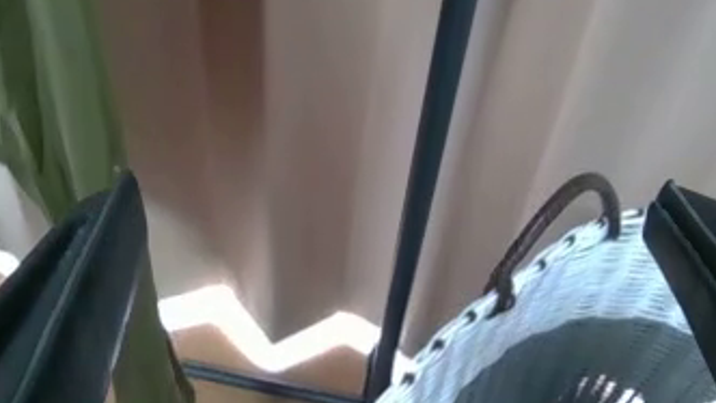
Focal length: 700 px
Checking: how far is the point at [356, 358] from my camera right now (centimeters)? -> Approximately 93 centimeters
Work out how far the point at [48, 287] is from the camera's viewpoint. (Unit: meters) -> Approximately 0.09 meters
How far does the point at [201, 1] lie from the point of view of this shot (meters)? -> Approximately 0.65 meters
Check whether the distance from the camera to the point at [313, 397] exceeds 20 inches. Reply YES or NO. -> YES
